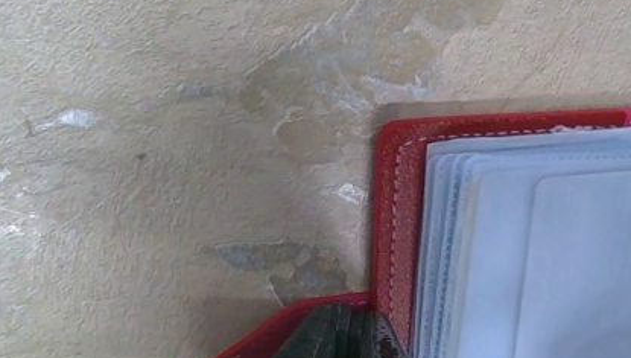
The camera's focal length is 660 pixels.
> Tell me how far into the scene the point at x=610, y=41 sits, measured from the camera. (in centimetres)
14.1 cm.
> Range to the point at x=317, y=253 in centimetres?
Maybe 14.4 cm.
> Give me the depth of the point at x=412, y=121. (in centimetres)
I'd say 13.7 cm.
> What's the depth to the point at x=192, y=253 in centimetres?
About 13.8 cm from the camera.
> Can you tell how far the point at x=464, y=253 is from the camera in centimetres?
The point at x=464, y=253 sits about 14.1 cm away.
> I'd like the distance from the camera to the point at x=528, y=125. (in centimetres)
That's 14.2 cm.
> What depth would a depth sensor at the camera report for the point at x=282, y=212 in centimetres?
Close to 13.9 cm.
